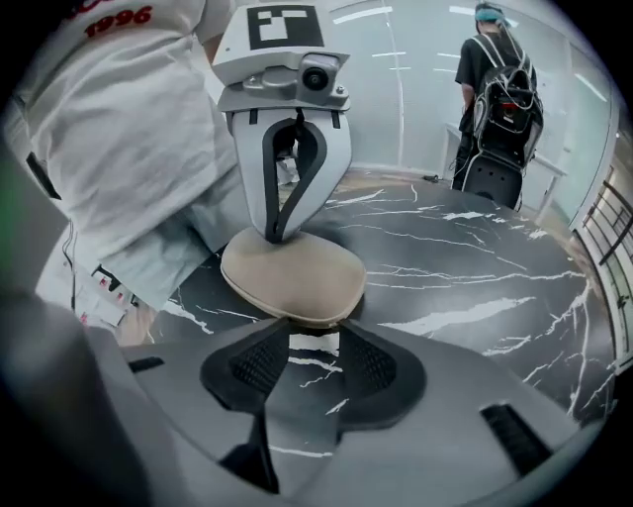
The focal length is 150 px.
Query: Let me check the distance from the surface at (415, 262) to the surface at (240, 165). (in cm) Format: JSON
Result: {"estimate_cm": 18.6}
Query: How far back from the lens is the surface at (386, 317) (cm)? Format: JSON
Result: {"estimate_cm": 11.7}
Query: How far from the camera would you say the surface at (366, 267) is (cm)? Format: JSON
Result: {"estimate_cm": 15.6}
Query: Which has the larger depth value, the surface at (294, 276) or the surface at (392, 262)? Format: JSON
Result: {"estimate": "surface at (392, 262)"}
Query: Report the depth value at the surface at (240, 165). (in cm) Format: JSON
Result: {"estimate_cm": 9.0}
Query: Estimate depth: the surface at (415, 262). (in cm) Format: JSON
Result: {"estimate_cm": 14.5}
